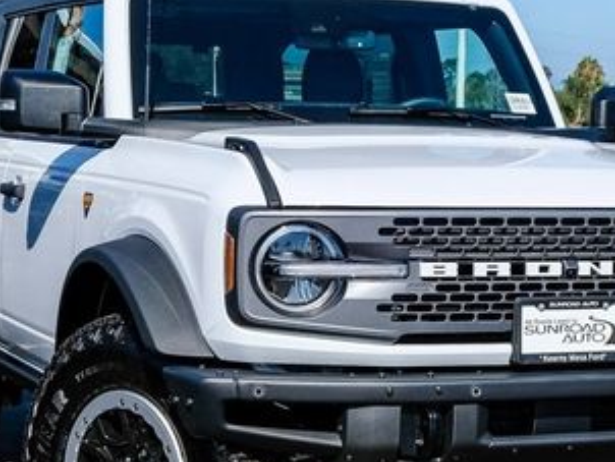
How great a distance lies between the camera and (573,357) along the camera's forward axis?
441 cm

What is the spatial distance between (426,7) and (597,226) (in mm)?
2038

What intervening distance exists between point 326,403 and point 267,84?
194 cm

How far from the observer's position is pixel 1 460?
750 centimetres

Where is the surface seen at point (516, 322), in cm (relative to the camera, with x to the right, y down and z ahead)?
(54, 24, 436)

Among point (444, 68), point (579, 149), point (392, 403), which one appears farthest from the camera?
point (444, 68)

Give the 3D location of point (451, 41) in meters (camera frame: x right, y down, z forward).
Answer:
(0.54, -0.71, 6.31)

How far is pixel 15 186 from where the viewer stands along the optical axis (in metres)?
6.09

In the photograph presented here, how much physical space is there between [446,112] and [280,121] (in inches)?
25.3

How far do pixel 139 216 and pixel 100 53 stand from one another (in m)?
1.22

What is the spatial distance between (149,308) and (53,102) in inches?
45.2

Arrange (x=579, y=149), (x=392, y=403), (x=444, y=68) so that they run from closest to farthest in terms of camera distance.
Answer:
(x=392, y=403) → (x=579, y=149) → (x=444, y=68)

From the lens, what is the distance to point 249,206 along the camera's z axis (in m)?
4.27

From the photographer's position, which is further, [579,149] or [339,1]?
[339,1]

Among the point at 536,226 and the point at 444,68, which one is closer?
the point at 536,226

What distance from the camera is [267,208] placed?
426 cm

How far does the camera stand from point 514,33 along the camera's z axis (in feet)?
21.1

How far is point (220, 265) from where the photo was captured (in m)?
4.32

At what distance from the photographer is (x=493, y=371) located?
14.4 feet

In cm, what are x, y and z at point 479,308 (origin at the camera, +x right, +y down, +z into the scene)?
(45, 20, 436)

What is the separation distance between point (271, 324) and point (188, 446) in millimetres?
449

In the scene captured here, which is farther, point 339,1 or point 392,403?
point 339,1

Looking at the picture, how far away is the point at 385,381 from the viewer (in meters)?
4.20
